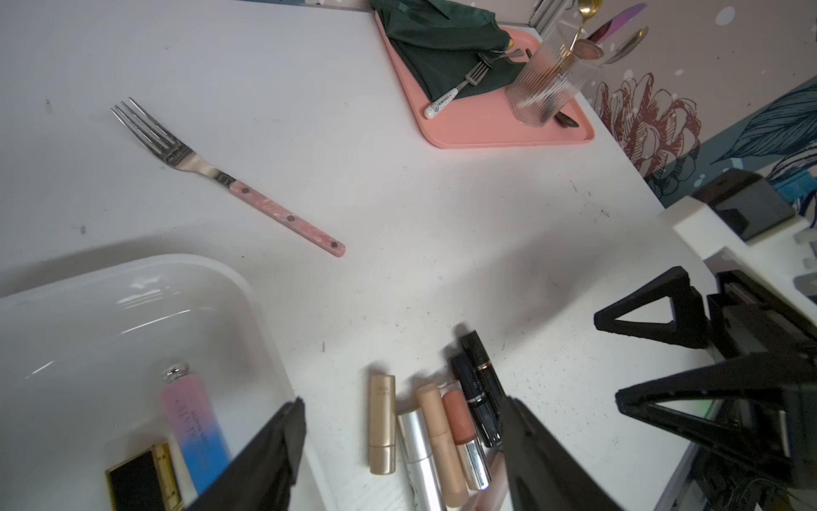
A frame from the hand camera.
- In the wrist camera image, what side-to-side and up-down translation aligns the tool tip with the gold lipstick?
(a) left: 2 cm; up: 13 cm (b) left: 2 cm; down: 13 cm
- b
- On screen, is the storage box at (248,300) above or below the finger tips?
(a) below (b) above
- b
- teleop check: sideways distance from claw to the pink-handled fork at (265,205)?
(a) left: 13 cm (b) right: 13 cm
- a
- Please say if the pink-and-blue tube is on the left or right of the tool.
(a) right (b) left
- b
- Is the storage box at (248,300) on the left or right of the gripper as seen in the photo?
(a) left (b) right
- a
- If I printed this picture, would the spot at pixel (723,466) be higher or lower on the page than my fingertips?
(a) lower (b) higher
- a
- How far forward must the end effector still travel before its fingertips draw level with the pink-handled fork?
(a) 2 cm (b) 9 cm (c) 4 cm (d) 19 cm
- d
